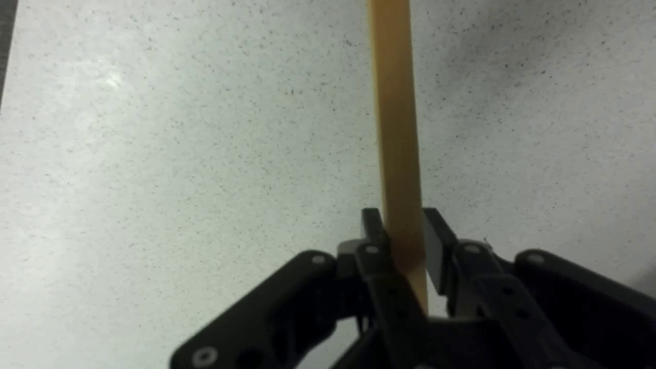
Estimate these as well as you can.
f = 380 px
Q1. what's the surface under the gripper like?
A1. It's a pale, whitish surface with small dark speckles.

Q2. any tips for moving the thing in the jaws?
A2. Keep a steady grip and move slowly so the far end doesn't knock into anything.

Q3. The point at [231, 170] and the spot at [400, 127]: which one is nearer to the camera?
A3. the spot at [400, 127]

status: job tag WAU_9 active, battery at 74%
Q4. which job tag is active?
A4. The active job tag is WAU_9.

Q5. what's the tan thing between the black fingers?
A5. a long, flat, straight stick or strip

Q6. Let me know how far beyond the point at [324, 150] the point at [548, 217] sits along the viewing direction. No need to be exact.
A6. 6 cm

